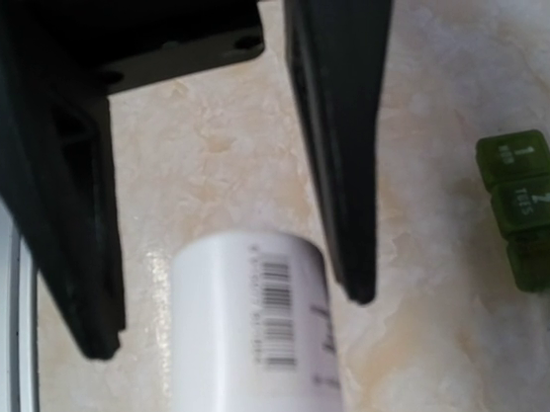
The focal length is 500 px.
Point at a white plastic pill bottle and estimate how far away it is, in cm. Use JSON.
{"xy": [258, 407], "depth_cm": 7.8}
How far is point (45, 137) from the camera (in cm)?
9.0
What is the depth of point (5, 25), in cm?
8.2
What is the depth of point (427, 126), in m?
0.30
